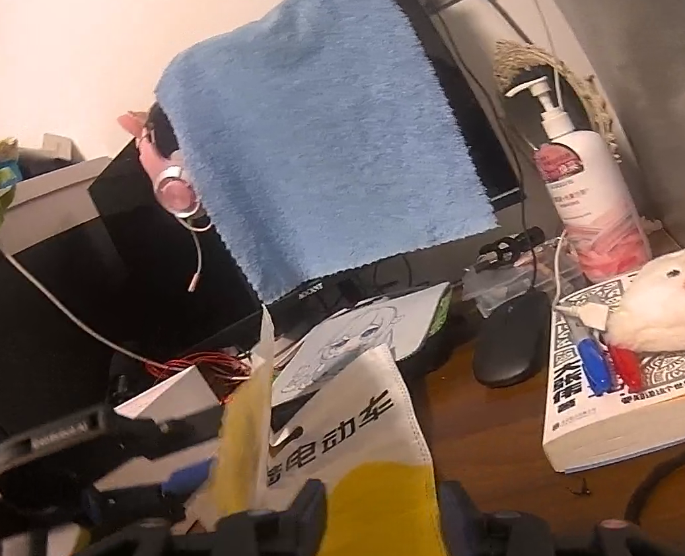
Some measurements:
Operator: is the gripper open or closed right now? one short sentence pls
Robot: The gripper looks open, with its dark fingers apart at the bottom edge.
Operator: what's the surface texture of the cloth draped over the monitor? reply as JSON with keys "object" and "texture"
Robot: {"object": "cloth", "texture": "fuzzy"}
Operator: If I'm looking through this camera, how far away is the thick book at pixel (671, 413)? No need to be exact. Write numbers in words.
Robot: Eighteen centimetres
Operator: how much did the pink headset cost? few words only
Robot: Can't tell from a photo.
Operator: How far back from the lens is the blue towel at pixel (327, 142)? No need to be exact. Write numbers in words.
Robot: Fifty-seven centimetres
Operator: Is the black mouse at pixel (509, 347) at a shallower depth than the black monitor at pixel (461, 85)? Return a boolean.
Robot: True
